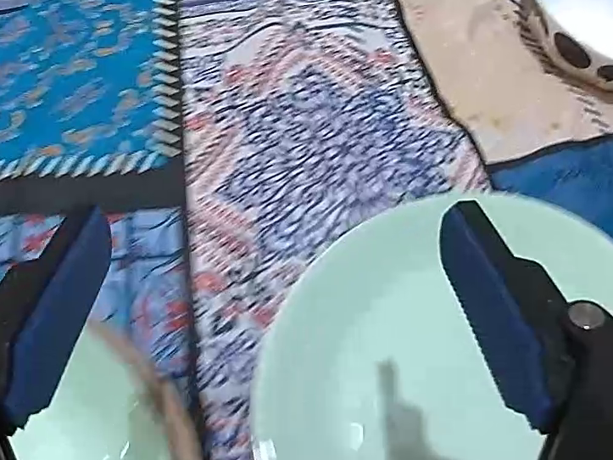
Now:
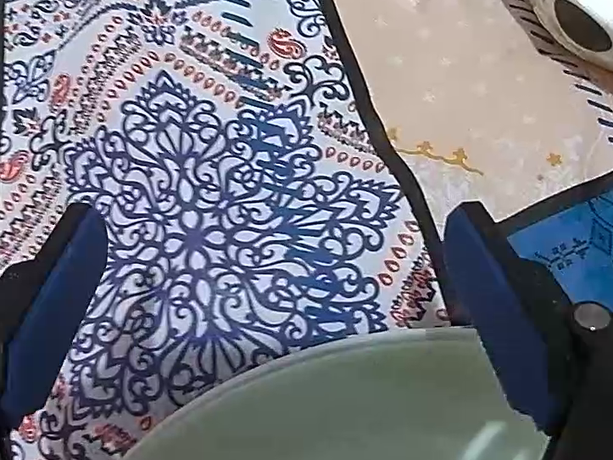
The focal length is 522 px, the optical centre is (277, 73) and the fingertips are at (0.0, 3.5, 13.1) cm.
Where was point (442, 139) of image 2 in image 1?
[485, 114]
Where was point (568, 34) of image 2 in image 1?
[563, 58]
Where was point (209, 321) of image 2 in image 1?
[355, 194]
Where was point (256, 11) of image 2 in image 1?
[365, 35]
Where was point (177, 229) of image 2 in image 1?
[331, 145]
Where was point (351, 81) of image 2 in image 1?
[427, 78]
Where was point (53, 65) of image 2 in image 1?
[225, 60]
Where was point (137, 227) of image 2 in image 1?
[303, 146]
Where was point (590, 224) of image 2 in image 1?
[580, 162]
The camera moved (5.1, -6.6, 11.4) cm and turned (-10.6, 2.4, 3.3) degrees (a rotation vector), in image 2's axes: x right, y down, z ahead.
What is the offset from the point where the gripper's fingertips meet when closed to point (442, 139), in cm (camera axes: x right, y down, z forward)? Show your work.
In image 1: (485, 114)
Lens distortion: large, but it mostly cancels out here
Corrected for the turn = (485, 114) rotated by (10.6, -2.4, -3.3) degrees = (460, 6)
Parallax in y = 6 - 139 = -133 px
Pixels from centre = 6 - 73 = -67 px
Depth = (focal length * move down - pixels from centre * move ahead) / parallax = (522 * (-6.6) - (-67) * 11.4) / (-133) = (-3445.2 - (-763.8)) / (-133) = -2681.4 / (-133) = 20.2 cm
Right of the camera: about 6.6 cm
Down from the camera: about 2.7 cm
Offset = (right, down, depth) - fingertips = (6.6, 2.7, 20.2) - (0.0, 3.5, 13.1) = (6.6, -0.8, 7.1) cm
Would closing now pinch that exact spot? no
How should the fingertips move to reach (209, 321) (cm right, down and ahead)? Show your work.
In image 1: (355, 194)
Lens distortion: too large to triangulate
Depth by eye: about 14.8 cm
Right of the camera: about -2.1 cm
Down from the camera: about 7.7 cm
Offset = (right, down, depth) - fingertips = (-2.1, 7.7, 14.8) - (0.0, 3.5, 13.1) = (-2.1, 4.2, 1.7) cm
Would closing now pinch that exact spot? no
